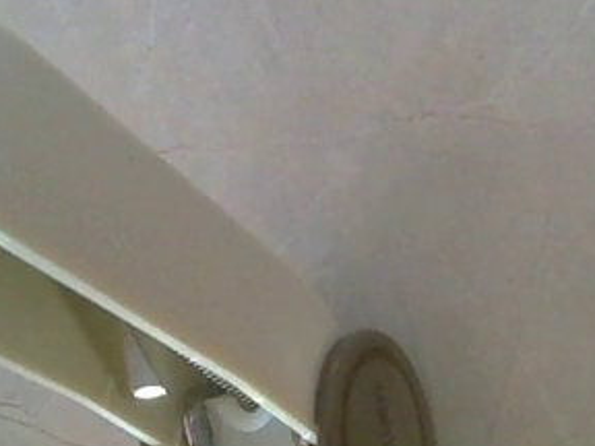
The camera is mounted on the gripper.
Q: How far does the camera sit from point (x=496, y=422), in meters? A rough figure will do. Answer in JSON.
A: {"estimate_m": 0.10}
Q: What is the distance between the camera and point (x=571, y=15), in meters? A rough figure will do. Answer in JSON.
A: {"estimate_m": 0.10}
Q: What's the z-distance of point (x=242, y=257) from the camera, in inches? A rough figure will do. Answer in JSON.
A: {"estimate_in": 3}
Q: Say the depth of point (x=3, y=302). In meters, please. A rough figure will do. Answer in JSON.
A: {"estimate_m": 0.08}
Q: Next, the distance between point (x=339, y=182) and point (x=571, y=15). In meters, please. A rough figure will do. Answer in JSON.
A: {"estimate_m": 0.04}
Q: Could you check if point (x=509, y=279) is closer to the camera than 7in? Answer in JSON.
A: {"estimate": true}
